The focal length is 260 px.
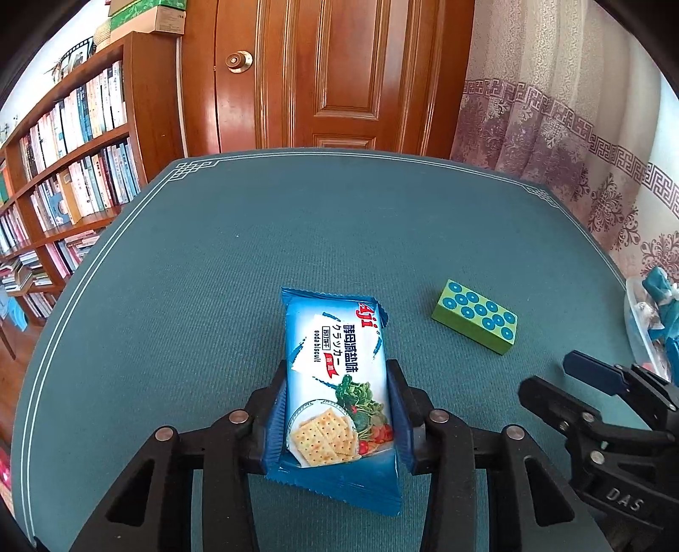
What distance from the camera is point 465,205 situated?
0.937ft

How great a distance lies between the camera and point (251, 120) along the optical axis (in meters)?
0.598

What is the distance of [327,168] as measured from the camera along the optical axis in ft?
1.053

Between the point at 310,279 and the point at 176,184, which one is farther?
the point at 176,184

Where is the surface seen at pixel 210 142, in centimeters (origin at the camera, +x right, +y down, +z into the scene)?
(-40.7, -48.1, 63.1)

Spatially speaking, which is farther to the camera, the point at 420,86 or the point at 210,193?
the point at 420,86

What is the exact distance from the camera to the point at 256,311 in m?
0.164

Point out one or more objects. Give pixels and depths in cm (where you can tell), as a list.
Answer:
- clear plastic bin (637, 323)
- bookshelf (77, 170)
- wooden door (331, 72): 52.2 cm

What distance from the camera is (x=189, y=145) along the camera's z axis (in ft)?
2.052

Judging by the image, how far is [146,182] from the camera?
47.6 cm

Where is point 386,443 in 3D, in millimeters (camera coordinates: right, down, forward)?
(18, 57, 91)

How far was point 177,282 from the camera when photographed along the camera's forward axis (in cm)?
17.6

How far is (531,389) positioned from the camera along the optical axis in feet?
0.347

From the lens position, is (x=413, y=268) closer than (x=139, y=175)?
Yes

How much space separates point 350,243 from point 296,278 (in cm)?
6.0

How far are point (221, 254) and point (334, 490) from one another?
18.8 centimetres

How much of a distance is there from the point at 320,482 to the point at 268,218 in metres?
0.220

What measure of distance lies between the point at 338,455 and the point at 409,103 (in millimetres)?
844
